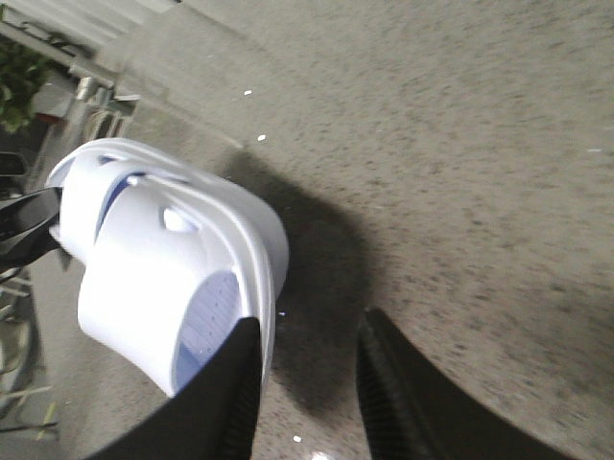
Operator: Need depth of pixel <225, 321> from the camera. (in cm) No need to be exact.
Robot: about 22 cm
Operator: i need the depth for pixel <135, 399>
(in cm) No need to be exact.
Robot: about 44 cm
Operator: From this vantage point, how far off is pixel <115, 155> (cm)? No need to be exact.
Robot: about 31 cm
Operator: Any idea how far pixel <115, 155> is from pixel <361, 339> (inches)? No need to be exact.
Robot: about 10 in
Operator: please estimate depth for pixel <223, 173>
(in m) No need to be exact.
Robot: about 0.46 m
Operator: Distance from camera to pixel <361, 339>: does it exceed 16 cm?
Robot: no
